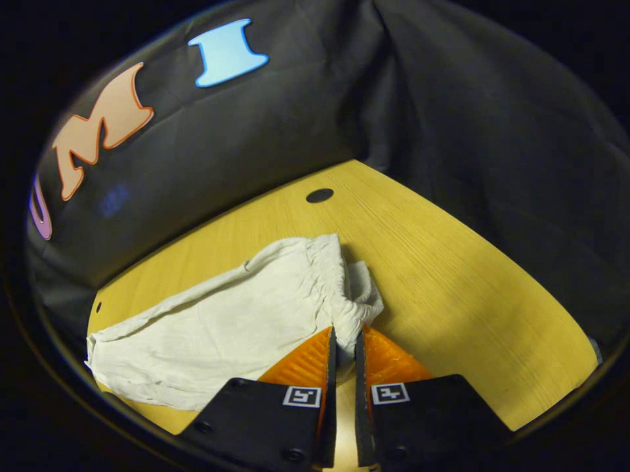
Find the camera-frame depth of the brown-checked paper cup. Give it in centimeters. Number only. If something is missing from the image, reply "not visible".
not visible

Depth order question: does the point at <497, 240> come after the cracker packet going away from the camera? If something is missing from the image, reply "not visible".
not visible

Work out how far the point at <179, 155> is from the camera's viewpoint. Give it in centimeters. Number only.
39.9

